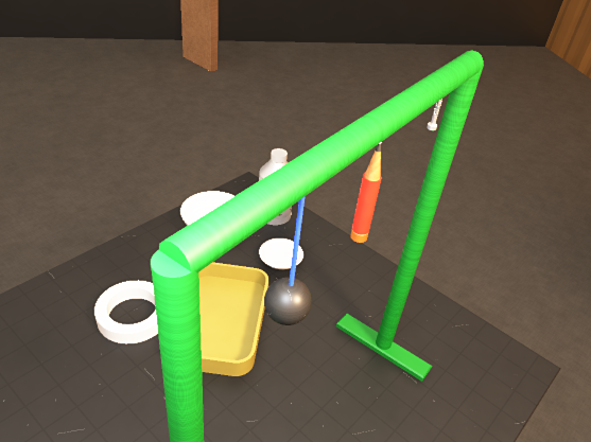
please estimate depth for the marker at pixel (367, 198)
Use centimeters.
47.9
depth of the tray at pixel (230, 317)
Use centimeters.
87.2
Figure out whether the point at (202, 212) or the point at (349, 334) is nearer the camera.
point at (349, 334)
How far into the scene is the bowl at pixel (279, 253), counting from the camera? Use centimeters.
99.8
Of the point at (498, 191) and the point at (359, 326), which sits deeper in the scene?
point at (498, 191)
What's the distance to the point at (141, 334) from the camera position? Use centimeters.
81.3
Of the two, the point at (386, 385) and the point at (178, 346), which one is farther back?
point at (386, 385)
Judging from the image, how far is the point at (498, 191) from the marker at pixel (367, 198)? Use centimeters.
251.6
